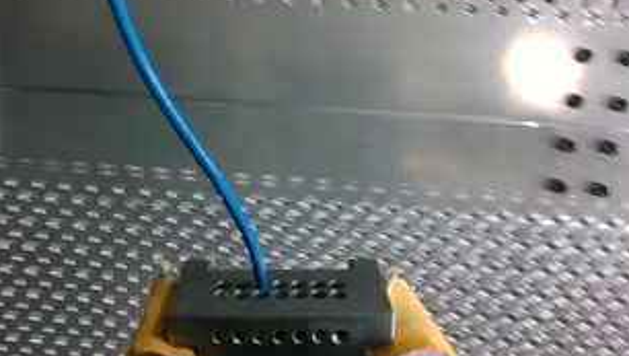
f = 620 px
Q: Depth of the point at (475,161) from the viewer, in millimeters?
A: 454
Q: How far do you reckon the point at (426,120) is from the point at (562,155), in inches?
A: 3.9
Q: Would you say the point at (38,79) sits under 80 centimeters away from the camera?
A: Yes
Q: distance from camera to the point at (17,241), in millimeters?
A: 460
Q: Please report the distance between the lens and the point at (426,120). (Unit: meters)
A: 0.445
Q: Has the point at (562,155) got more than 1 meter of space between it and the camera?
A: No
